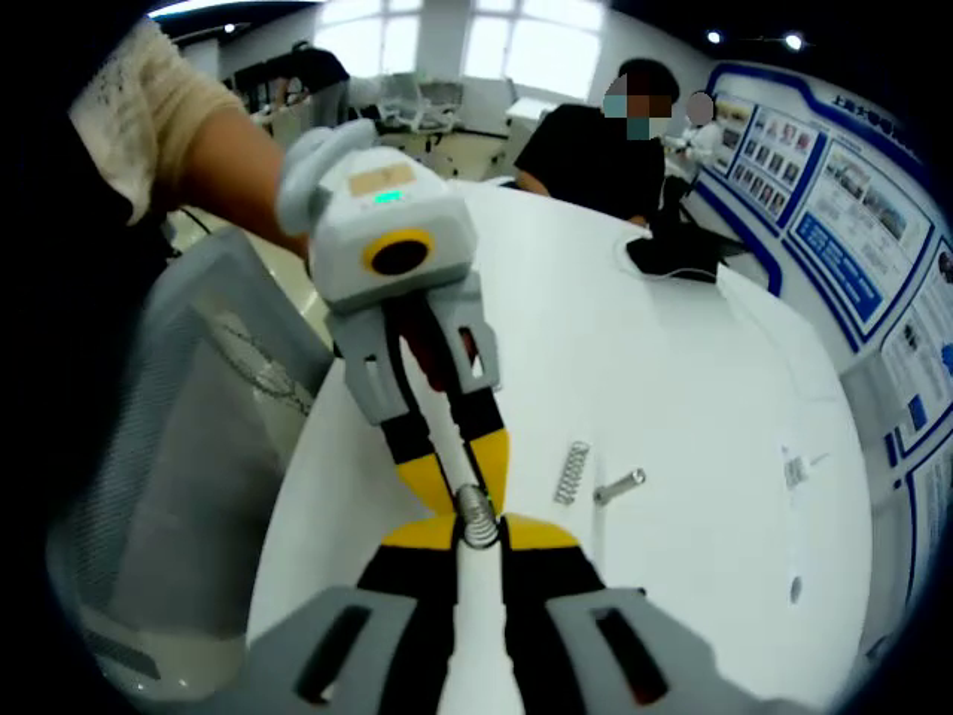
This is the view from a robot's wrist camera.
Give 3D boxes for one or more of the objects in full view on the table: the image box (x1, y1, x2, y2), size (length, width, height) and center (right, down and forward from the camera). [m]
1. silver metal bolt: [594, 468, 646, 506]; [0.014, 0.011, 0.058]; [0.106, 0.099, 0.204] m

